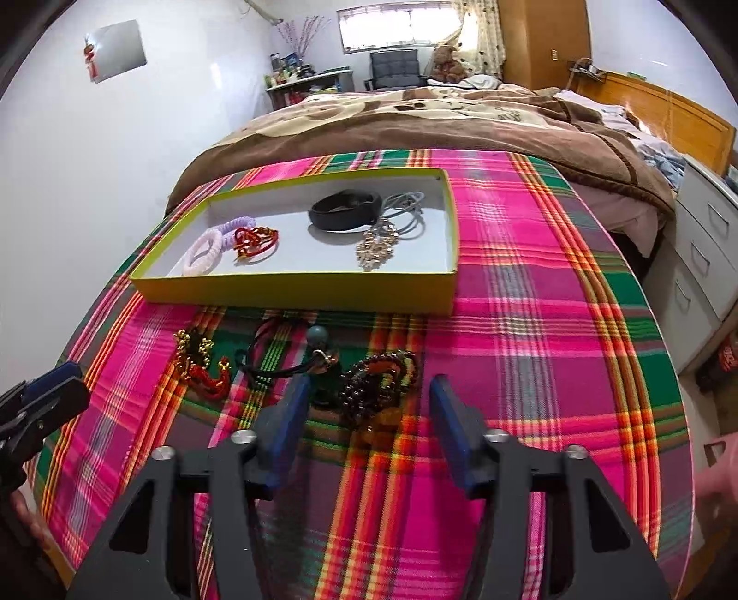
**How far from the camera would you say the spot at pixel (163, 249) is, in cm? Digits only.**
24.1

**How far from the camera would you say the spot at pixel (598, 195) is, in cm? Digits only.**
51.7

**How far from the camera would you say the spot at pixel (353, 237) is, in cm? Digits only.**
22.6

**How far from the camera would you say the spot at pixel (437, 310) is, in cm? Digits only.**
15.9

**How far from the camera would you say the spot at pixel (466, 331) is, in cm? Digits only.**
15.4

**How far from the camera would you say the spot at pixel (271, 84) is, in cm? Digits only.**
193.6

